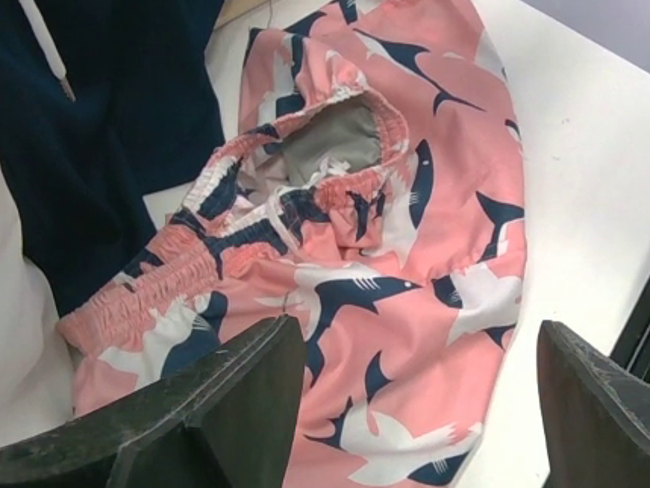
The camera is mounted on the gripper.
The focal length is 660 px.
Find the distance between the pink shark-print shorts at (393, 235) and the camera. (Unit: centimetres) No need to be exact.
Estimated at 47 cm.
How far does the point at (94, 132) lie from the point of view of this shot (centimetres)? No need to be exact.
Depth: 47 cm.
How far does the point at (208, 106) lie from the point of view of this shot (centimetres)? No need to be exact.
It's about 53 cm away.
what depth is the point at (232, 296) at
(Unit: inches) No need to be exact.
The camera is 16 in from the point at (232, 296).
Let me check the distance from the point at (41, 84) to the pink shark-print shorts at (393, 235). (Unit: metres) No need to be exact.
My estimate is 0.23 m.
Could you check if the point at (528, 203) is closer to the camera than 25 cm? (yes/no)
no
